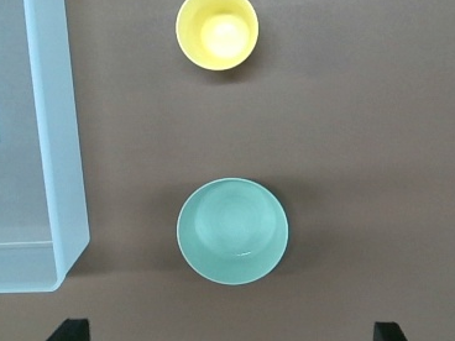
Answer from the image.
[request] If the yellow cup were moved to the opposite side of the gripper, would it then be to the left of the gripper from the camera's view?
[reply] no
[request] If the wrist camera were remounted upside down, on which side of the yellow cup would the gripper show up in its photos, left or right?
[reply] left
